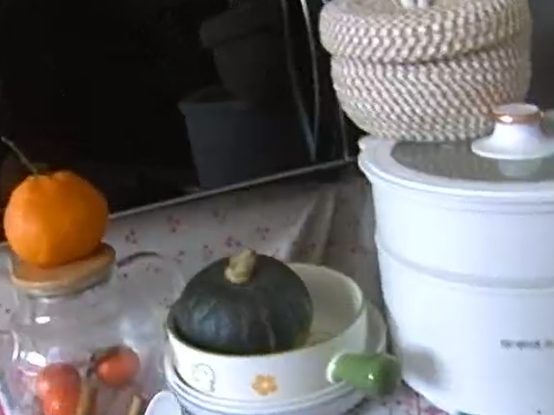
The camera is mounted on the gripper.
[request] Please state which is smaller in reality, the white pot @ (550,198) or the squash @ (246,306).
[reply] squash
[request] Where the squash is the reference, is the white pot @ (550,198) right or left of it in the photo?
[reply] right
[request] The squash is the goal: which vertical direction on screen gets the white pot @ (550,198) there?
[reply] down
